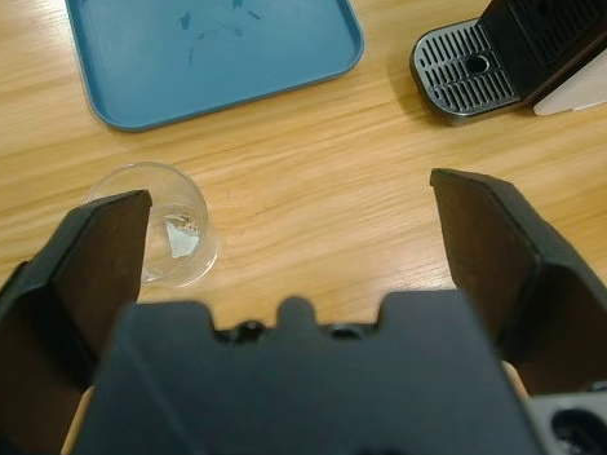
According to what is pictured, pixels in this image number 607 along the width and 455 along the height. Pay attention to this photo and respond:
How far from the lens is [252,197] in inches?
12.12

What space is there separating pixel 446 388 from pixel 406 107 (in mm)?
325

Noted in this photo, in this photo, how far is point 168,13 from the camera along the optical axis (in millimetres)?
334

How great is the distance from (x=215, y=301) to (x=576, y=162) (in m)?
0.330

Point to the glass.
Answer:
[163,224]

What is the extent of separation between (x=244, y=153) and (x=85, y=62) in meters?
0.154

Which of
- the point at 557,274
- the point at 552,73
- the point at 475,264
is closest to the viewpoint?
the point at 557,274

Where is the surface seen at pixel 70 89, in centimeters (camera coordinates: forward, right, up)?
(31.2, -19.7, 11.6)

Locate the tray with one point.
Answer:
[213, 21]

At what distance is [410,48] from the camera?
352mm

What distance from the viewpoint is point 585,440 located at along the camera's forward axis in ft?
0.167

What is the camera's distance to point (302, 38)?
34.2 cm

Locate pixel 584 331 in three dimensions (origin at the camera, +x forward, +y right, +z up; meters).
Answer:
(0.071, 0.051, -0.019)

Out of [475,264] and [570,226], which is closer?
[475,264]

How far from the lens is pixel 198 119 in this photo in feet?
1.043

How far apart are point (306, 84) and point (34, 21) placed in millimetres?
248

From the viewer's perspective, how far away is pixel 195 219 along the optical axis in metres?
0.296

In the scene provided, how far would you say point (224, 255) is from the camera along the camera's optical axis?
296mm

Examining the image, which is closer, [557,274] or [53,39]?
[557,274]
